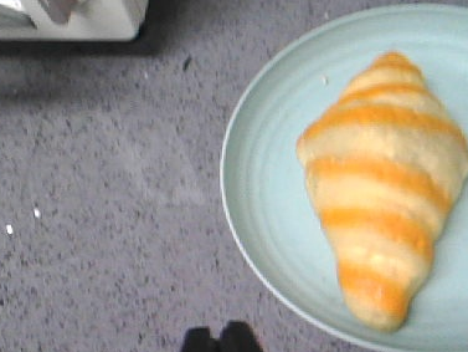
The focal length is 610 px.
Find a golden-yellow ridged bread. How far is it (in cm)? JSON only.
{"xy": [384, 157], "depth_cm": 28.4}
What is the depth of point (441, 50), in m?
0.350
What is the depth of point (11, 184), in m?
0.370
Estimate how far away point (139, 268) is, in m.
0.333
